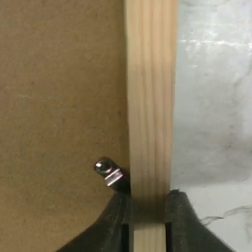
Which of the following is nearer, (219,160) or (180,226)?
(180,226)

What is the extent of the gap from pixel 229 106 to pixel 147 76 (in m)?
0.040

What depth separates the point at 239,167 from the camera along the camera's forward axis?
0.512 ft

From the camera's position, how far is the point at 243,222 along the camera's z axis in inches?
6.80

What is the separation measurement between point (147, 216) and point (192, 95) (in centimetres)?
5.3

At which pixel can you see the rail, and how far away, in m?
(151,50), 0.118 m

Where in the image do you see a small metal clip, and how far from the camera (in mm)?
[108,169], 144 mm

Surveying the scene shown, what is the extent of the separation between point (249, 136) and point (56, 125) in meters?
0.079

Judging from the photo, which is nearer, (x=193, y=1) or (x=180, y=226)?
(x=180, y=226)

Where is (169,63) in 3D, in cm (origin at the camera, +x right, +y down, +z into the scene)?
(1.5, -2.1, 12.2)

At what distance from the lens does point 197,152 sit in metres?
0.152

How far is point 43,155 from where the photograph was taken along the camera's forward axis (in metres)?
0.141

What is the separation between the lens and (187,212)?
0.368ft

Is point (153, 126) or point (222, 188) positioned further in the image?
point (222, 188)

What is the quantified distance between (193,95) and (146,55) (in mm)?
31

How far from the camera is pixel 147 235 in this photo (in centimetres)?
15.1

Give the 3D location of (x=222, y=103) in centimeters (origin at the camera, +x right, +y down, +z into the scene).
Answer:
(3.8, -0.9, 14.1)

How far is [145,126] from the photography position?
0.428 feet

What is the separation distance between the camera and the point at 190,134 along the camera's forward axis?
0.148 meters
